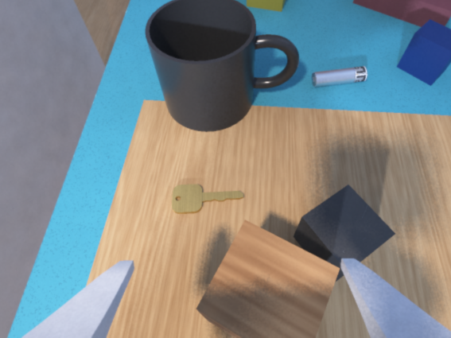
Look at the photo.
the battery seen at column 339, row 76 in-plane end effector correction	Right by 9.6 centimetres, up by 4.3 centimetres.
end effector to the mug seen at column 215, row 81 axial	14.0 centimetres.
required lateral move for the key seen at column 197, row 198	Left.
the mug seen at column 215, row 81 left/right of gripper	Left.
